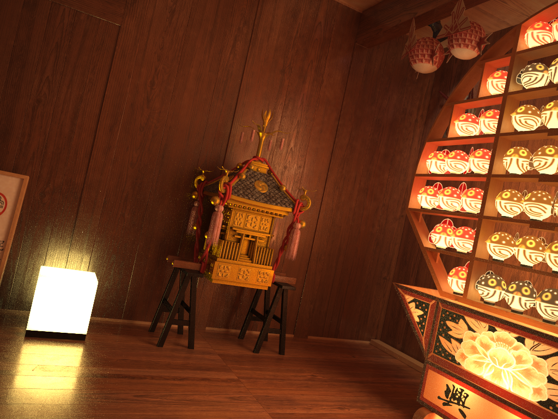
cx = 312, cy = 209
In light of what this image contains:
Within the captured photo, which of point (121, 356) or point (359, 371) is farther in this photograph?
point (359, 371)

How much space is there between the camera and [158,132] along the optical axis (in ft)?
10.1

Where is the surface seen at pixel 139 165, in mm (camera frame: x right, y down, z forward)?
(-1094, -277, 3037)

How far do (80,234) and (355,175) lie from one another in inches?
78.3

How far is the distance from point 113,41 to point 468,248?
2.41m

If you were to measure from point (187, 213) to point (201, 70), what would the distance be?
3.10 ft

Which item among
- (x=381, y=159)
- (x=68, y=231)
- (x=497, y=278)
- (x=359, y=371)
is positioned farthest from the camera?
(x=381, y=159)

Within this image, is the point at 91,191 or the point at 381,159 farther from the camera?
the point at 381,159

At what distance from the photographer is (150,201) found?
3.08 m

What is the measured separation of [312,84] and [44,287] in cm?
219

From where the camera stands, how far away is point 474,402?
2.17 m

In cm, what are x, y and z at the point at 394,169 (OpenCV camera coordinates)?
(67, -33, 395)

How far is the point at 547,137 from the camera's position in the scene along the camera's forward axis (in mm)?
2358

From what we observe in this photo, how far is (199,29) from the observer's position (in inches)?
124

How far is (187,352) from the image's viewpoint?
8.93 feet

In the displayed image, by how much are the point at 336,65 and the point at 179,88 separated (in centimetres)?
121

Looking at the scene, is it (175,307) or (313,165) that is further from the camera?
(313,165)

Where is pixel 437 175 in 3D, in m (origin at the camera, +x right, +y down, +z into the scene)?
(0.75, -0.20, 2.87)

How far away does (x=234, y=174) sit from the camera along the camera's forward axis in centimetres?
300

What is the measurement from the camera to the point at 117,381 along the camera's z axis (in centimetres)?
212

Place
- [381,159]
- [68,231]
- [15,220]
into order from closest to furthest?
[15,220] < [68,231] < [381,159]

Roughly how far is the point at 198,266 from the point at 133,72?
1.27 meters

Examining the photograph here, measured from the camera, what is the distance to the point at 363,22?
12.0ft
